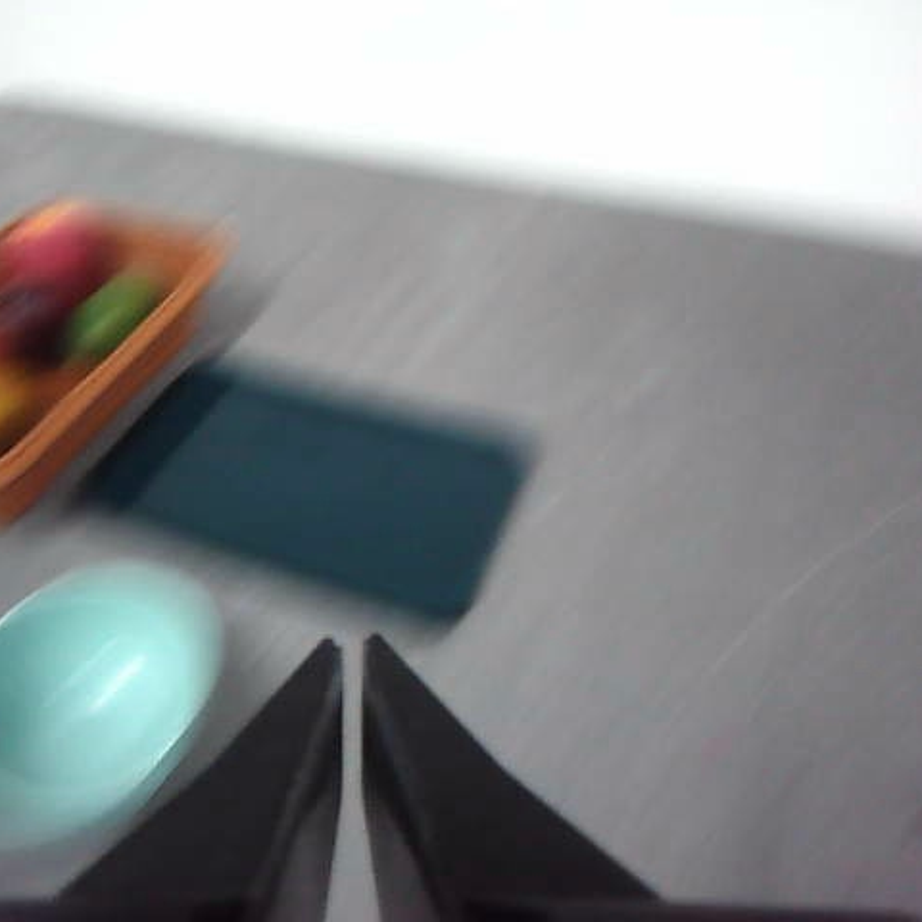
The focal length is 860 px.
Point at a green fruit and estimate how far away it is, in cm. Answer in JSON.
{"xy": [112, 312], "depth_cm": 62.3}
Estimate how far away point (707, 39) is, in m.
0.724
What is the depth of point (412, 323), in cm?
69.5
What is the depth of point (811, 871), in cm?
38.2
